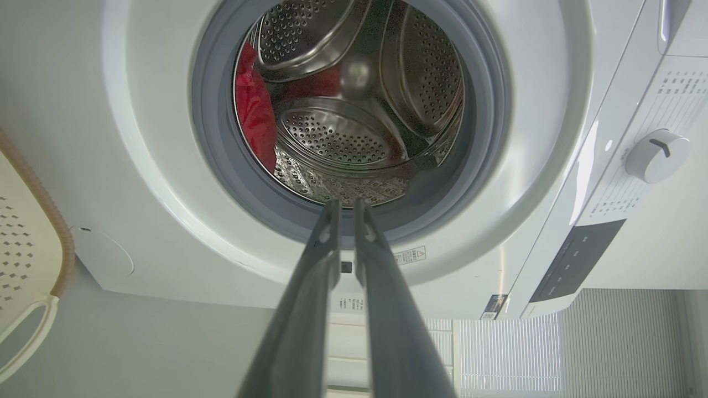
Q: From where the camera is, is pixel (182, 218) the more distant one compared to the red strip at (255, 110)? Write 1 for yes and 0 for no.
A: 0
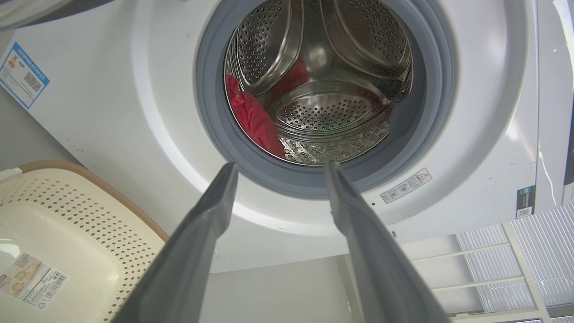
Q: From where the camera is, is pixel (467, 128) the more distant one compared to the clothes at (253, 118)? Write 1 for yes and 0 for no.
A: 0
